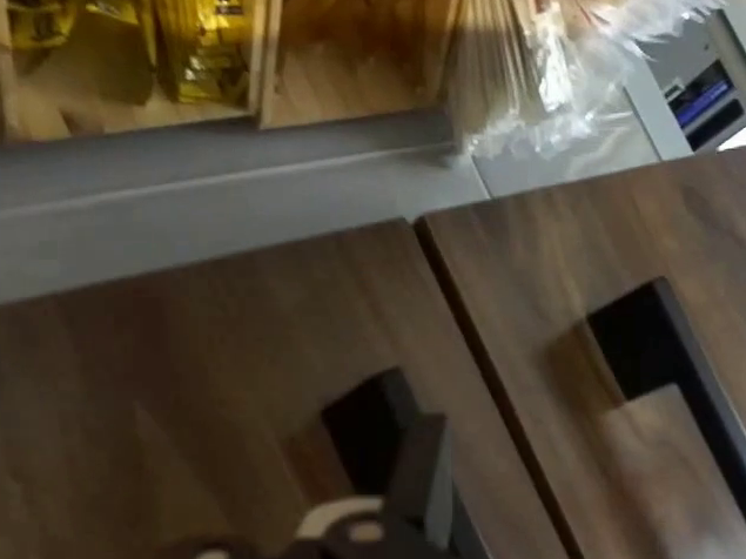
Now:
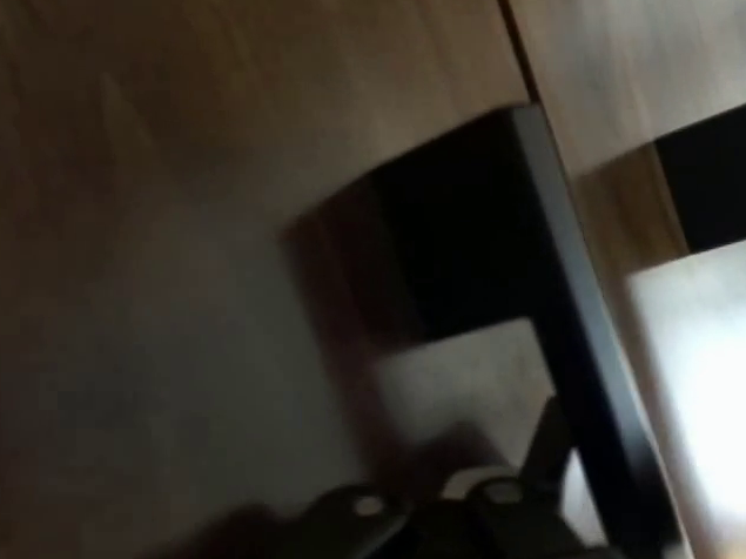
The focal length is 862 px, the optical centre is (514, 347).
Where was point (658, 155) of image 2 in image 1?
[590, 328]
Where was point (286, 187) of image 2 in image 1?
[257, 439]
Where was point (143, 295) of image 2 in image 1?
[163, 530]
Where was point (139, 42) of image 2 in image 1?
[156, 374]
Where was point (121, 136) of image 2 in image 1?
[146, 435]
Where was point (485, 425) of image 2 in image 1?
out of view
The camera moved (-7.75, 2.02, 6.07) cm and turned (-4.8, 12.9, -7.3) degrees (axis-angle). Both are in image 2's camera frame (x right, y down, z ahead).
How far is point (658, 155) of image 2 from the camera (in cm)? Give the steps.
Match in image 1: (590, 328)
Lens distortion: small
With the camera's turn undone = (590, 328) rotated by (4.8, -12.9, 7.3) degrees = (402, 253)
Shift in x = 402 − 658 = -256 px
Pixels from centre = 402 − 514 = -112 px
Depth = (focal length × move right − pixels from centre × move ahead) ÷ shift = (862 × (-7.75) − (-112) × 6.07) ÷ (-256) = (-6680.5 − (-679.84)) ÷ (-256) = -6000.66 ÷ (-256) = 23.4 cm
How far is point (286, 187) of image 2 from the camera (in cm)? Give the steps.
Match in image 1: (257, 439)
Lens distortion: small
With the camera's turn undone = (257, 439) rotated by (4.8, -12.9, 7.3) degrees = (22, 322)
Shift in x = 22 − 286 = -264 px
Pixels from centre = 22 − 514 = -492 px
Depth = (focal length × move right − pixels from centre × move ahead) ÷ shift = (862 × (-7.75) − (-492) × 6.07) ÷ (-264) = (-6680.5 − (-2986.44)) ÷ (-264) = -3694.06 ÷ (-264) = 14.0 cm
